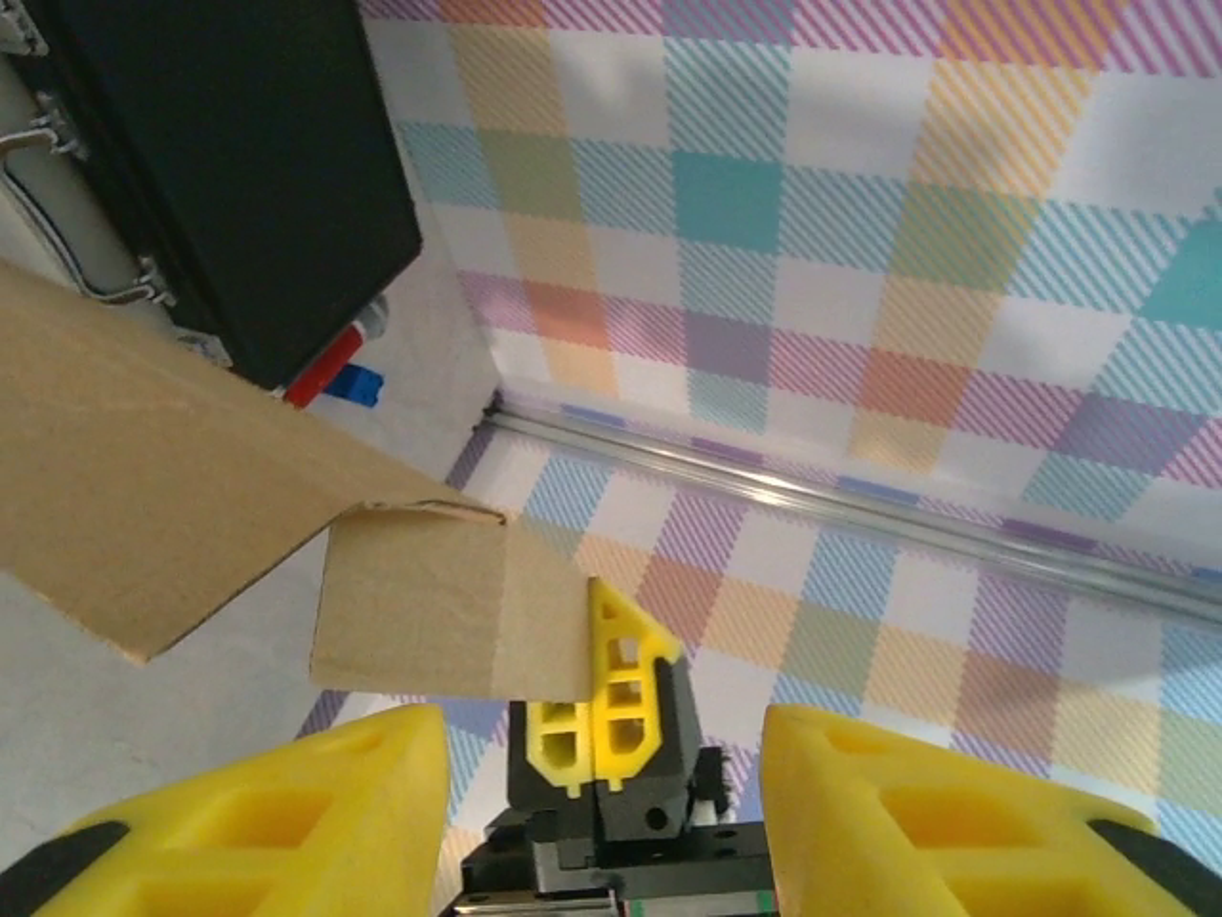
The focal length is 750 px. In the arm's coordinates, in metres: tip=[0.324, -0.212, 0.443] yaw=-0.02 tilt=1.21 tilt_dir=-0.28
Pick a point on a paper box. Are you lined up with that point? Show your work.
Paper box: pixel (422, 612)
Where the gripper would land if it went straight down: left of the picture
Offset right in the picture ≈ 0.027 m
Offset up in the picture ≈ -0.026 m
Picture right, in the arm's axes = (cos(yaw), sin(yaw)) = (cos(-0.02), sin(-0.02)) = (1.000, -0.020)
Picture up, in the arm's axes = (-sin(yaw), cos(yaw)) = (0.020, 1.000)
Move = offset right × picture right + offset up × picture up = 0.027 × (1.000, -0.020) + (-0.026) × (0.020, 1.000) = (0.026, -0.027) m
New position = tip + move = (0.324, -0.212) + (0.026, -0.027) = (0.350, -0.239) m
Distance to move = √(0.026² + (-0.027)²) = 0.037 m
Lined up (within 0.02 m)? 0.037 ≥ 0.02, so no
